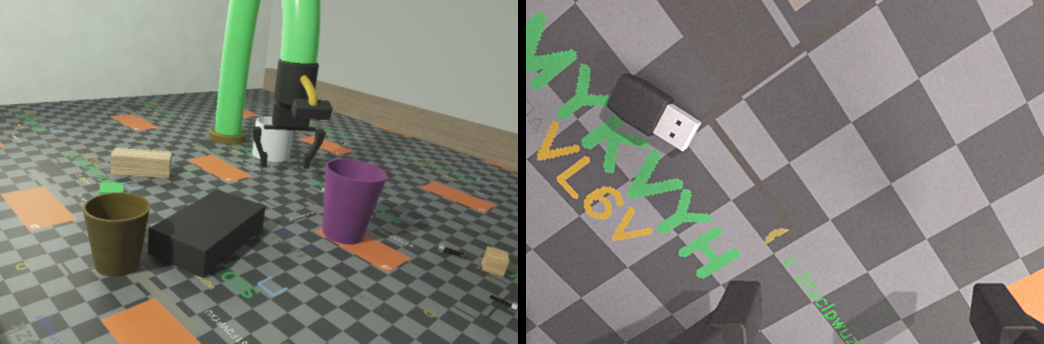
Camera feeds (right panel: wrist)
You point straight at the plug after moving 75 mm left and 65 mm up.
Counting only the direction the gripper points, the plug is ahead of the jaw tips by 18 mm.
